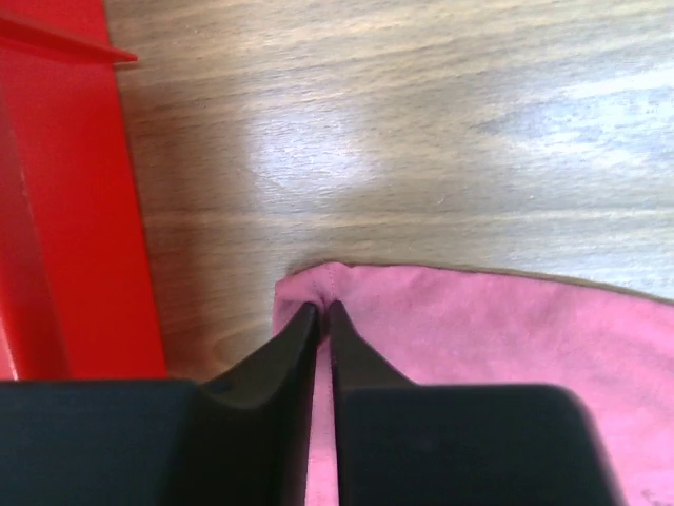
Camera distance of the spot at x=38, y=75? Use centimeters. 9.8cm
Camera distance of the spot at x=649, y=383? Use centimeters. 14.2cm
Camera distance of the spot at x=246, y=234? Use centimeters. 14.9cm
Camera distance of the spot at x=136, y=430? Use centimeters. 3.1cm
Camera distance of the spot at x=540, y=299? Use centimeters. 13.9cm
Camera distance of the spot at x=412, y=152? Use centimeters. 13.4cm
